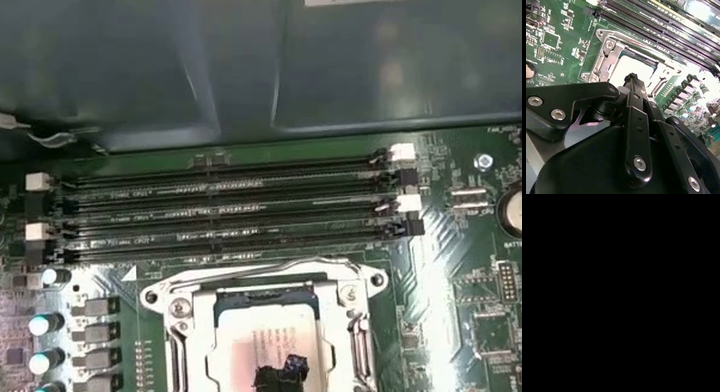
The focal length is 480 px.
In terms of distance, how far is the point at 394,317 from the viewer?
198 mm

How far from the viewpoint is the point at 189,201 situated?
204 millimetres

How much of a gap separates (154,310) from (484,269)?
14.1cm

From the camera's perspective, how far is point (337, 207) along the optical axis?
8.00 inches

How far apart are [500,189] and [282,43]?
0.132m

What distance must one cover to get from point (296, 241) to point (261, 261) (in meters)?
0.017

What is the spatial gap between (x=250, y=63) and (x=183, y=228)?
87 mm

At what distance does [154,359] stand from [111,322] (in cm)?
2.4

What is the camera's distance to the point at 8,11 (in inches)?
4.09

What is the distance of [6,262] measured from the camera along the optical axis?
0.201m

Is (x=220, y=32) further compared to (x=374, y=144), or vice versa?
(x=374, y=144)

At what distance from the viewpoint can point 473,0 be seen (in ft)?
0.370

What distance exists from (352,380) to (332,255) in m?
0.051

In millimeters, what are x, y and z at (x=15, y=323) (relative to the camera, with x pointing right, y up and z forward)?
(-104, -54, 196)

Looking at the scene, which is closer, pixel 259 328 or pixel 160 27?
pixel 160 27

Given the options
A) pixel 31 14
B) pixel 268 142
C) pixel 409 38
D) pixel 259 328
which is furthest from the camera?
pixel 268 142

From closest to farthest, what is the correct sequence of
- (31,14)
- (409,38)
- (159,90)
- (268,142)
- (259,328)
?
(31,14) < (409,38) < (159,90) < (259,328) < (268,142)

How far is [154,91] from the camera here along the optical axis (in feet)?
0.510

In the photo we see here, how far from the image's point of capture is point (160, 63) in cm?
13.6

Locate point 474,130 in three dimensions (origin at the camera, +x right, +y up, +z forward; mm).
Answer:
(95, 29, 212)

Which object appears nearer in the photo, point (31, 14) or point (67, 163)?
point (31, 14)

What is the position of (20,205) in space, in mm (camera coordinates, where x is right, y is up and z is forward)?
(-106, -4, 205)

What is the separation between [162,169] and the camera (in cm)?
20.7
